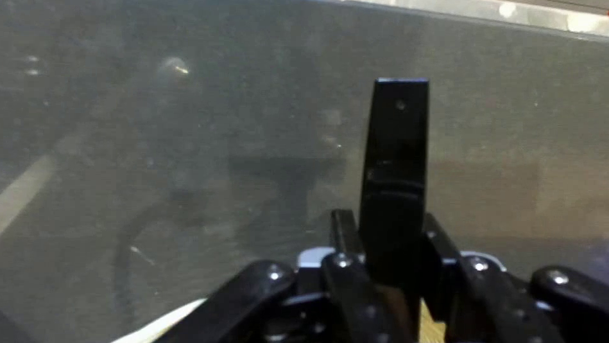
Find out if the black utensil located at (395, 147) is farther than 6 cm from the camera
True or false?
True

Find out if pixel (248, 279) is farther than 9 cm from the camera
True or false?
True

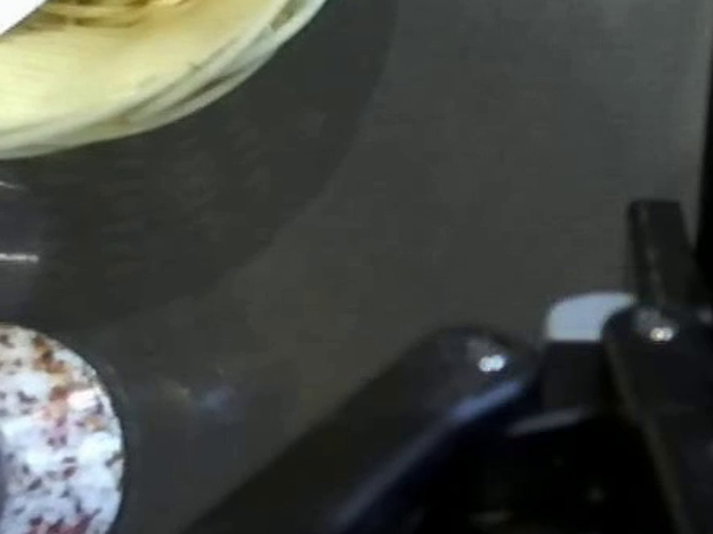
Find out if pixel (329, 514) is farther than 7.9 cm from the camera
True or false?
True

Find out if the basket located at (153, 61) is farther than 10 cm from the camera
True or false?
True

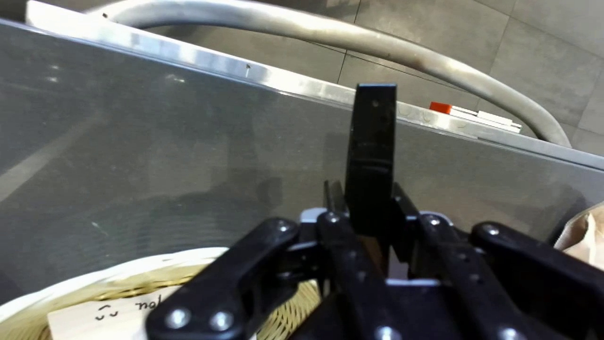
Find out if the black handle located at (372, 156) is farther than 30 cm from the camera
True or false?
False

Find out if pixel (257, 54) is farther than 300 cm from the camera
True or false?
False

